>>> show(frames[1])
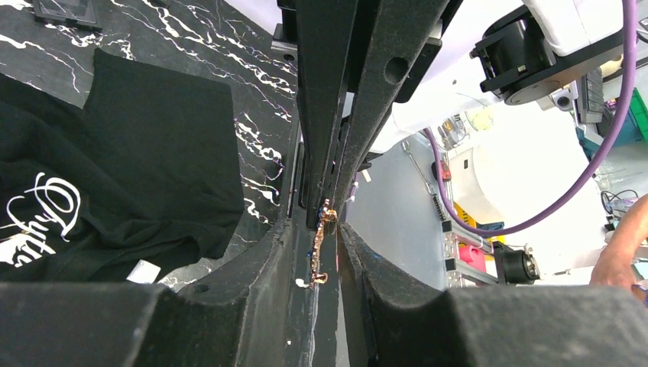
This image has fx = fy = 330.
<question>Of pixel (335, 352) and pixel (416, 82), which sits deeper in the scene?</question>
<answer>Pixel (335, 352).</answer>
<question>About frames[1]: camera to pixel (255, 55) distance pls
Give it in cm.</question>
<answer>62.9cm.</answer>
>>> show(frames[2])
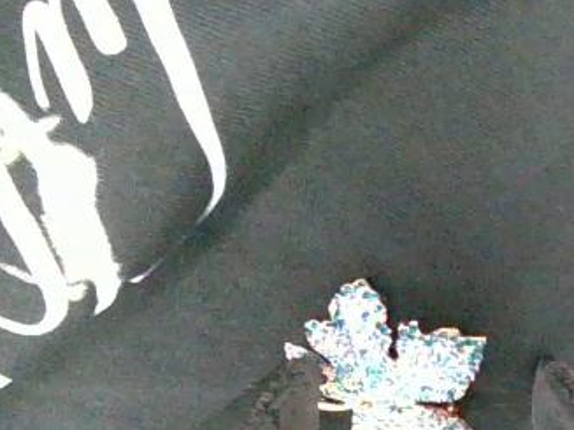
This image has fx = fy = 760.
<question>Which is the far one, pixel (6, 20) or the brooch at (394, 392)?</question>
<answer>The brooch at (394, 392).</answer>
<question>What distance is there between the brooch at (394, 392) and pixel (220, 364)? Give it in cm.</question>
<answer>3.4cm.</answer>
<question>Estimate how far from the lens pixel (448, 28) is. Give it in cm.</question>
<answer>11.2cm.</answer>
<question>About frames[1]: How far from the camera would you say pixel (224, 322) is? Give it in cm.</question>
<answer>4.8cm.</answer>
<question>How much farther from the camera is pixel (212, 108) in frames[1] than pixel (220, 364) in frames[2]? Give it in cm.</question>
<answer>37.5cm.</answer>
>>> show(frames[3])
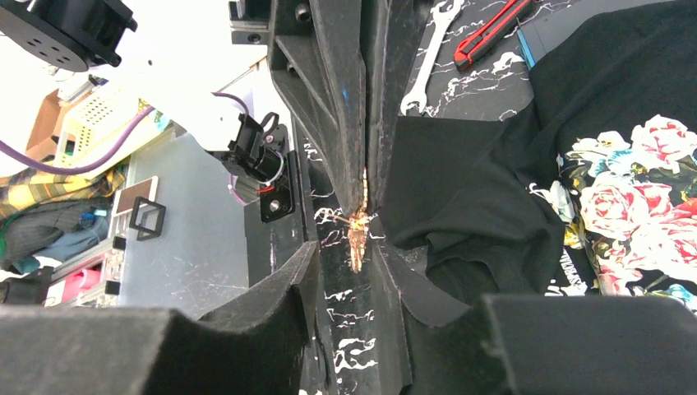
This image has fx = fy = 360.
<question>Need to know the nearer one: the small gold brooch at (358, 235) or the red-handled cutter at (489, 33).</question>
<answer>The small gold brooch.</answer>
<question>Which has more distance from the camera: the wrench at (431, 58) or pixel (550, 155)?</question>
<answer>The wrench at (431, 58).</answer>
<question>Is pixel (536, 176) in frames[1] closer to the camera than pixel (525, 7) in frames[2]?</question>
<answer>No.</answer>
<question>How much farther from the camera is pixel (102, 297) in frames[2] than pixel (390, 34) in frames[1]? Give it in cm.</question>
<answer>2.2cm.</answer>
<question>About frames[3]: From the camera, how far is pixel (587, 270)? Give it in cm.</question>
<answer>37.1cm.</answer>
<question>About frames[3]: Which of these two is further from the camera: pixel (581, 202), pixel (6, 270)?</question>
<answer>Pixel (6, 270).</answer>
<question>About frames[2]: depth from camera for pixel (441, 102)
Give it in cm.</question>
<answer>11.9cm.</answer>
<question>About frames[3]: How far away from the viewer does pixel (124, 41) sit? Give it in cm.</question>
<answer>36.8cm.</answer>
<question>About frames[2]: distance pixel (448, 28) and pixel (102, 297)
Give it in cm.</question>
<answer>7.0cm.</answer>
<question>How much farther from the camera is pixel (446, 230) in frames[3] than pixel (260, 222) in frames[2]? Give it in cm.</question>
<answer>29.6cm.</answer>
